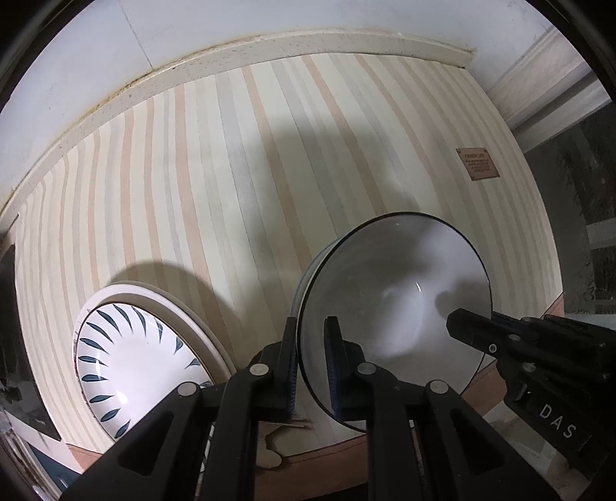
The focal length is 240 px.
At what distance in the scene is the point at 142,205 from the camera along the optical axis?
0.204 meters

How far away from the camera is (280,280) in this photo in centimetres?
21.8

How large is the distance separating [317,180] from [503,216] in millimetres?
274

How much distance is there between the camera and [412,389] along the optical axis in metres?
0.062

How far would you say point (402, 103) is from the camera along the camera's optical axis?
0.789ft

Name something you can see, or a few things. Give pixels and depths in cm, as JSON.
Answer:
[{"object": "patterned plate", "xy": [127, 366], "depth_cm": 17.4}, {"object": "cream plate", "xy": [193, 320], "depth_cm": 16.9}, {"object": "white bowl", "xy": [393, 293], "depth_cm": 15.2}]

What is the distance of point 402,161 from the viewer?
0.773 feet

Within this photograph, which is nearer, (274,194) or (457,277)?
(457,277)

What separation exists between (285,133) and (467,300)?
22.6 cm

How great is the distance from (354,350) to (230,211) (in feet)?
0.589

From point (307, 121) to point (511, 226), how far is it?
0.321 meters

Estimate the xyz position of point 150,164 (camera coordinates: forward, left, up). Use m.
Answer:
(0.206, 0.179, 0.109)

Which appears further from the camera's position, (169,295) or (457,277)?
(169,295)

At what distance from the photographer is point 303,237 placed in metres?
0.221

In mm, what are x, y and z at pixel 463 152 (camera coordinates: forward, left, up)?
(248, -211, 148)

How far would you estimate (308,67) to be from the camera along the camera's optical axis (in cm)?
22.9

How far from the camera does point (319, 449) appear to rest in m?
0.213

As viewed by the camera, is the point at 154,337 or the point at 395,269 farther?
the point at 154,337
